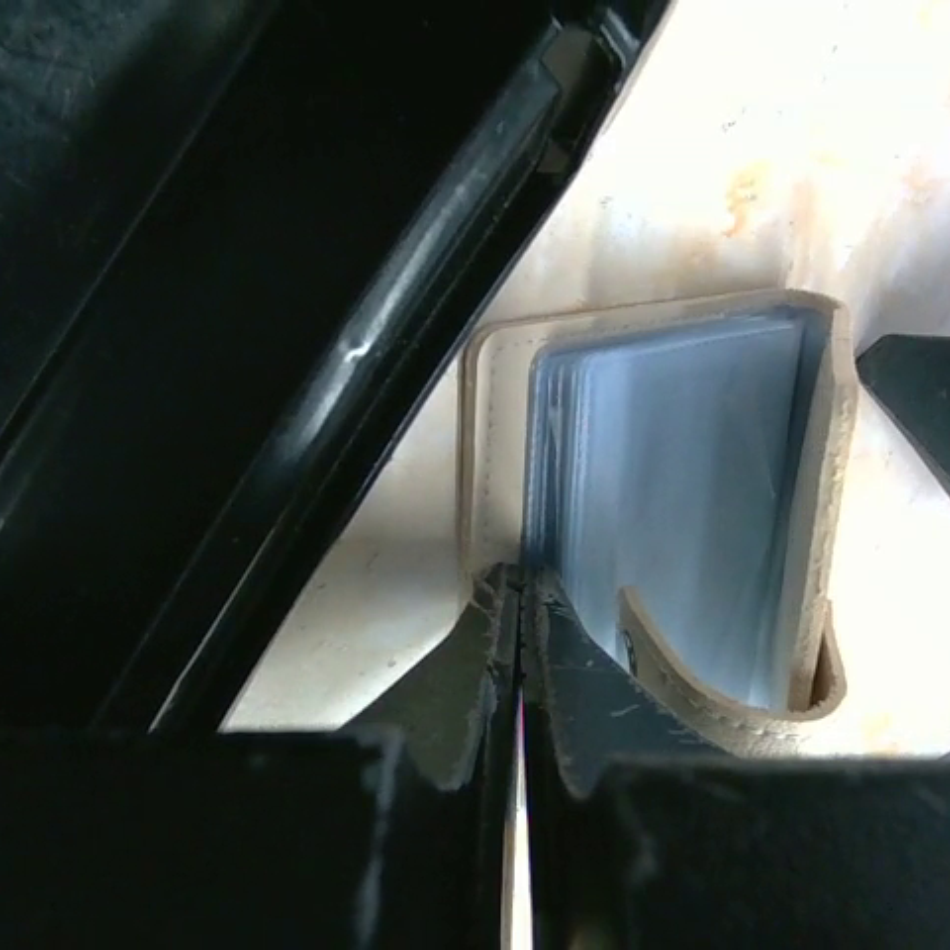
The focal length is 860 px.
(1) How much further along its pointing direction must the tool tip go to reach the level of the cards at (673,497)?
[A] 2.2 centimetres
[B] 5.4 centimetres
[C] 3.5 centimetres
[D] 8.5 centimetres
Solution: A
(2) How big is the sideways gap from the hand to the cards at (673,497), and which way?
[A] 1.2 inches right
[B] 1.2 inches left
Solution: A
